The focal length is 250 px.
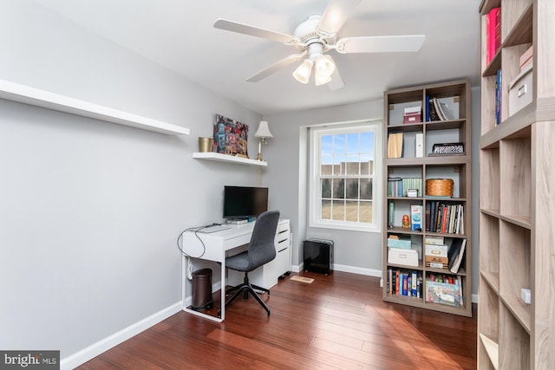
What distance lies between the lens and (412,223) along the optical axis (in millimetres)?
2795

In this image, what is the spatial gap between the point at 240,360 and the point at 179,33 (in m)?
2.43

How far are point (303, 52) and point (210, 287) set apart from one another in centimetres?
232

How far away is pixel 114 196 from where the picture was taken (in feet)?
6.52

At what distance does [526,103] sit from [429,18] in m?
0.99

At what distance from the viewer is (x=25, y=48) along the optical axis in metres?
1.52

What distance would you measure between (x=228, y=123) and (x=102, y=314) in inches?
89.2

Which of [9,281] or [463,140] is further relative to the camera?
[463,140]

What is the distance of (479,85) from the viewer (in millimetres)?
2695

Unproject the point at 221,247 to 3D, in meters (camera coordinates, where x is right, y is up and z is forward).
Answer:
(-0.52, -0.58, 2.31)

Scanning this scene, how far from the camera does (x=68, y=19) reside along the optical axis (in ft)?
5.57

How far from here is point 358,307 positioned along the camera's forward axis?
2.63 m

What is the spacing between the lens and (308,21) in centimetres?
153

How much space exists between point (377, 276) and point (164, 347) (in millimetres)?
2699

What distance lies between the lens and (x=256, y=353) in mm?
1883

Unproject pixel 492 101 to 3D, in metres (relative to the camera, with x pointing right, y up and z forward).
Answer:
(1.22, 0.47, 1.43)

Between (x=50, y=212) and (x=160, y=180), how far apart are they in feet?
2.77

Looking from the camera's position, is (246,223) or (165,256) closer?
(165,256)

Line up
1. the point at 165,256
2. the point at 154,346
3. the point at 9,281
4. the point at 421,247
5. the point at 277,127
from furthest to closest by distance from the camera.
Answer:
the point at 277,127 > the point at 421,247 > the point at 165,256 > the point at 154,346 > the point at 9,281

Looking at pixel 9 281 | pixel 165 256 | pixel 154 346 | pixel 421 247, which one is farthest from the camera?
pixel 421 247

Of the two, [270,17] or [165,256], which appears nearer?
[270,17]

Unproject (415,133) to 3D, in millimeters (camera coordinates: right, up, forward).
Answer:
(1637, 606, 2965)

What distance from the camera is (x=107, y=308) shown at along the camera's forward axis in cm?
194
